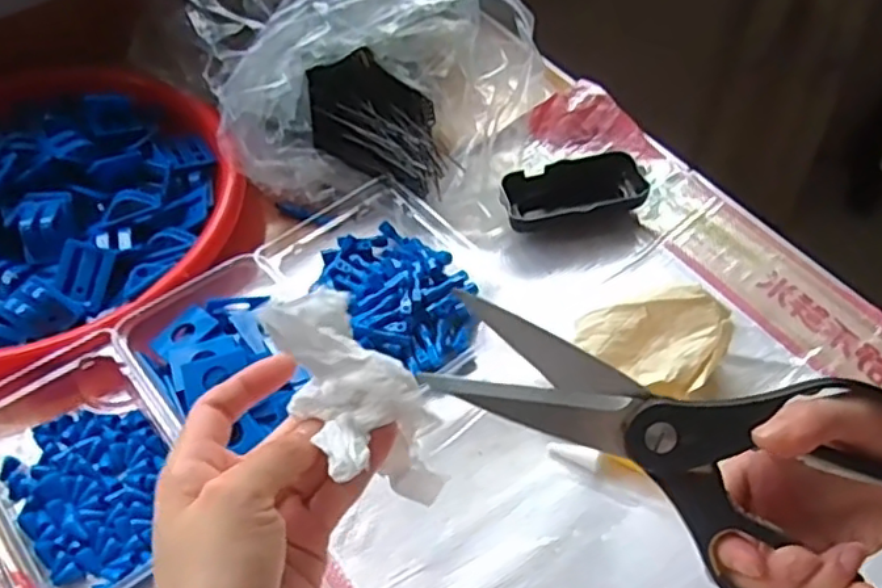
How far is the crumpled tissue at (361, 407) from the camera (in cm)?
32.3
